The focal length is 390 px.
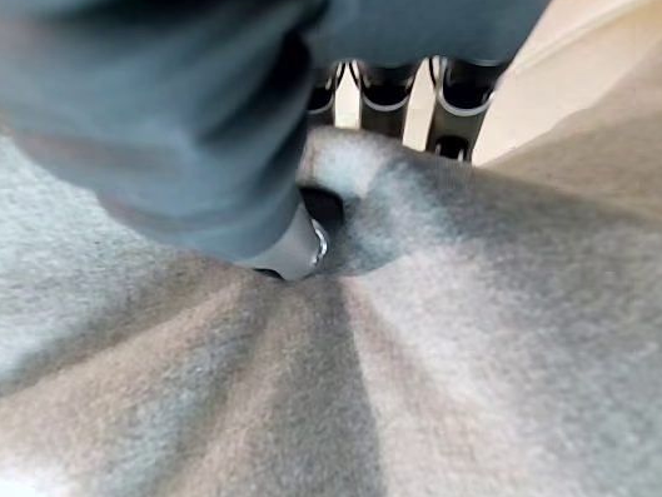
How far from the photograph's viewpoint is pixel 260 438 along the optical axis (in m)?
0.080

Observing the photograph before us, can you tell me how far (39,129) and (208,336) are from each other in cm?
5.2

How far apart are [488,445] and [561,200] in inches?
2.10

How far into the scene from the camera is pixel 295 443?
80mm

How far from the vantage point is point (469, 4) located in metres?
0.066

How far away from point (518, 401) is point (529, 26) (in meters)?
0.070

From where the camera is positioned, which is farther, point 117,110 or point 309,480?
point 309,480

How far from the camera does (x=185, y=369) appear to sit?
82mm

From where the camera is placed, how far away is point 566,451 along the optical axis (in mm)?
70

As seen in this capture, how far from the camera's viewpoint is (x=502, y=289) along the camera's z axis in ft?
0.281

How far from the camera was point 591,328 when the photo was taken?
0.079 m

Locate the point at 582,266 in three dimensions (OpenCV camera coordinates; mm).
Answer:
(51, 4, 85)

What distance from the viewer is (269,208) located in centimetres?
7.3

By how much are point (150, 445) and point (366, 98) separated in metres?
0.120

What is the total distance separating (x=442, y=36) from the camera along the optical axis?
72mm

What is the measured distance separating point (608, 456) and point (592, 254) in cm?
3.8

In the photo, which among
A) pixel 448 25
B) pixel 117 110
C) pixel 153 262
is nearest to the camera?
pixel 117 110

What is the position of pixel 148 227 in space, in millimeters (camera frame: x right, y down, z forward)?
(-33, -4, 69)

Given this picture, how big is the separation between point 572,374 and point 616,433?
0.011 m

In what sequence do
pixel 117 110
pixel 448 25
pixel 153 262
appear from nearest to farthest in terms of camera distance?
pixel 117 110 → pixel 448 25 → pixel 153 262

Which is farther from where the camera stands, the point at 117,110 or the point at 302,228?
the point at 302,228

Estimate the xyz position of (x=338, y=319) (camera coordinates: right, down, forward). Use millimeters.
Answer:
(2, 18, 96)

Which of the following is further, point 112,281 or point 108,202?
point 112,281
